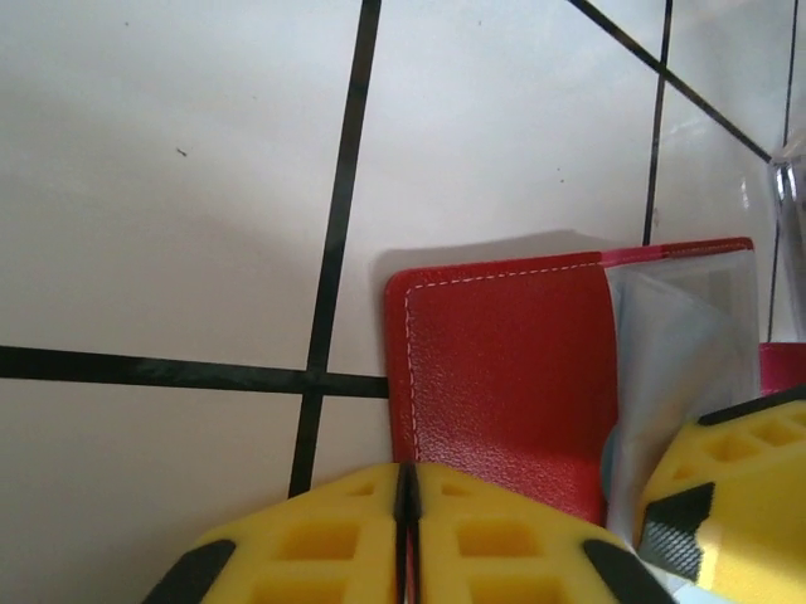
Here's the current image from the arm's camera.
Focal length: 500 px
Q: To get the tool pointing straight at the red card holder at column 501, row 346, which way do I go and by how much?
A: Right: 20mm, then up: 17mm
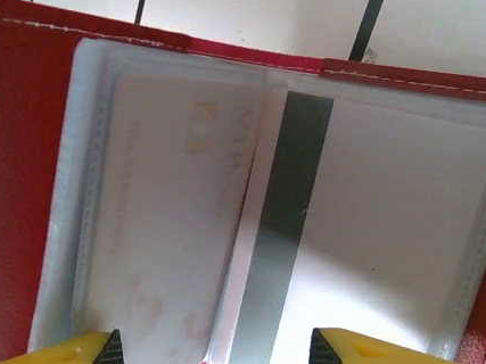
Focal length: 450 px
Q: To get the tool pointing straight at the red card holder at column 2, row 49, which way do I go and by how much?
A: Left: 37mm, then up: 59mm
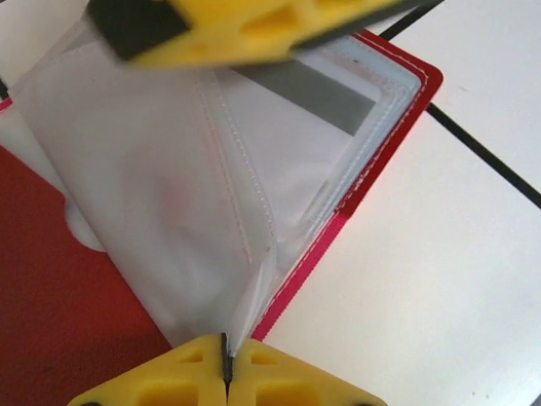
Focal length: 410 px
Q: To get the tool pointing straight at the grey strip at column 300, row 84, which way do I go and by how much?
A: Right: 23mm, then up: 51mm
